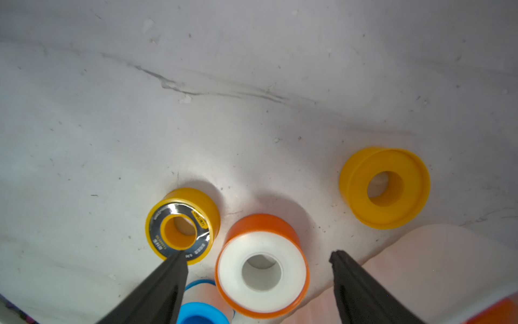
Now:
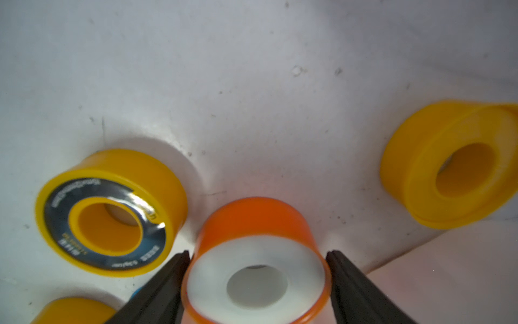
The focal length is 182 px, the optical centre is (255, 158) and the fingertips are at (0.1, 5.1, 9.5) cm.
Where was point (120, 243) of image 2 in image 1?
[184, 242]
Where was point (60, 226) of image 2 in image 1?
[155, 231]
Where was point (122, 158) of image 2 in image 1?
[186, 192]
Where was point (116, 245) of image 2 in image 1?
[182, 243]
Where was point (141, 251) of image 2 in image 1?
[195, 247]
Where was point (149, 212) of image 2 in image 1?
[200, 220]
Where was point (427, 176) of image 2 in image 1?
[361, 192]
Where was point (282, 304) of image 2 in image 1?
[279, 288]
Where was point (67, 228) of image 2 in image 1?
[158, 232]
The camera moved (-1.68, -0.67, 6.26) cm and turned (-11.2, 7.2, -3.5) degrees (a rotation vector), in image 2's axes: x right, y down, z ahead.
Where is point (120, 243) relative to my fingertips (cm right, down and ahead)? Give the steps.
Match in image 1: (184, 242)
Lens distortion: small
With the camera's turn undone = (184, 242) rotated by (11.2, -7.2, 3.5) degrees = (158, 200)
Shift in y = 200 - 243 = -43 px
Pixels from centre = 200 - 158 = 42 px
Depth = (focal length * move down - pixels from centre * move ahead) / shift = (182 * (-0.67) - 42 * 6.26) / (-43) = (-121.94 - 262.92) / (-43) = -384.86 / (-43) = 9.0 cm
Right of the camera: about -6.7 cm
Down from the camera: about 3.9 cm
From the fingertips = (right, down, depth) - fingertips = (-6.7, 3.9, 9.0) - (0.1, 5.1, 9.5) = (-6.8, -1.2, -0.5) cm
Between the fingers? no
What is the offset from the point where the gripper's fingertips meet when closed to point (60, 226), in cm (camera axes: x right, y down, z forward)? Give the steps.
Match in image 1: (155, 231)
Lens distortion: small
With the camera's turn undone = (155, 231) rotated by (11.2, -7.2, 3.5) degrees = (126, 189)
Shift in x = 126 - 60 = 66 px
Pixels from centre = 126 - 255 = -129 px
Depth = (focal length * move right - pixels from centre * move ahead) / shift = (182 * (-1.68) - (-129) * 6.26) / 66 = (-305.76 - (-807.54)) / 66 = 501.78 / 66 = 7.6 cm
Right of the camera: about -8.2 cm
Down from the camera: about 2.7 cm
From the fingertips = (right, down, depth) - fingertips = (-8.2, 2.7, 7.6) - (0.1, 5.1, 9.5) = (-8.3, -2.4, -1.9) cm
Between the fingers? no
